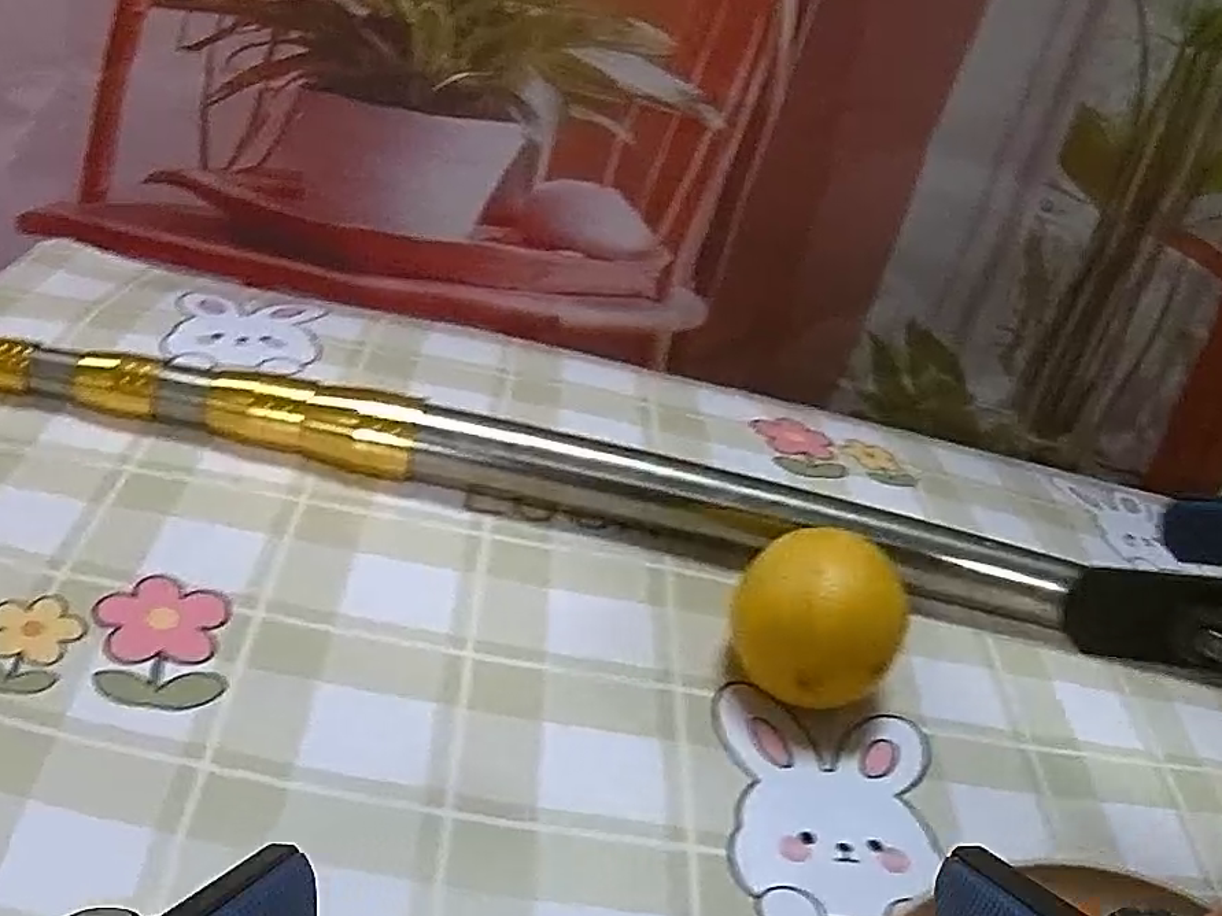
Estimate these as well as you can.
If the image were rotated 180 degrees, which side of the loose yellow lemon at <816, 616> would the metal pole at <572, 464> be on, right or left?
a: right b: left
a
Plotting raw top-origin pixel (x, y) centers on a standard y-up chart, which point sits nearer the chart's bottom, the loose yellow lemon at <816, 616> or the metal pole at <572, 464>?
a: the loose yellow lemon b: the metal pole
b
An arm moving in from the image's left side grabs the first object it reaches horizontally. Which is it, the loose yellow lemon at <816, 616> or the metal pole at <572, 464>?
a: the metal pole b: the loose yellow lemon
a
Ranking the objects by how close they appear to the image's bottom edge, closest first, does the loose yellow lemon at <816, 616> rank above the metal pole at <572, 464>?
a: no b: yes
b
